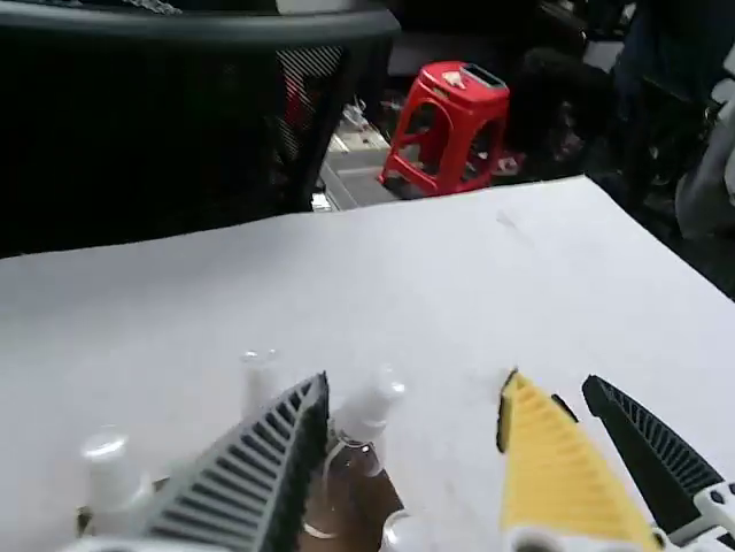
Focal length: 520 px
From the camera's viewpoint, is the point at x=555, y=317 closer in than the point at x=230, y=352? (Y/N)
N.
Which of the point at x=241, y=230 or the point at x=634, y=237 is the shorter distance from the camera?
the point at x=241, y=230
Need to know if the point at x=118, y=404 is further from the camera than the point at x=465, y=281. (Y/N)
N.
What depth would a depth sensor at the camera report for the point at x=302, y=277 in millimetres? Roughly is fine.
Its depth is about 455 millimeters.
